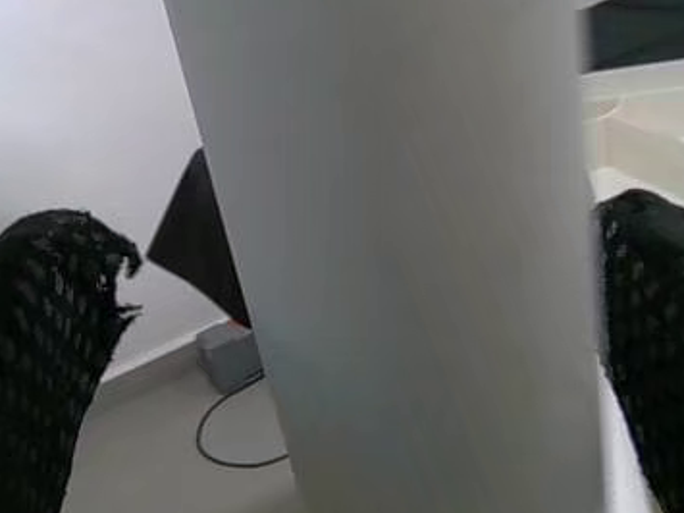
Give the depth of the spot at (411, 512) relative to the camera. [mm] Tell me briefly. Looks like 86 millimeters.
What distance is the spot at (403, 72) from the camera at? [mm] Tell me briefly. 66 millimeters or so.
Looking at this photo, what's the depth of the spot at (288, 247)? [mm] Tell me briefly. Its depth is about 80 millimeters.
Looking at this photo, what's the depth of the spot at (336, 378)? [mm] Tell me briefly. Maybe 82 millimeters.
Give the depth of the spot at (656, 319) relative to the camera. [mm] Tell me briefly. The spot at (656, 319) sits about 81 millimeters away.
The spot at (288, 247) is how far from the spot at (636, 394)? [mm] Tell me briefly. My estimate is 39 millimeters.
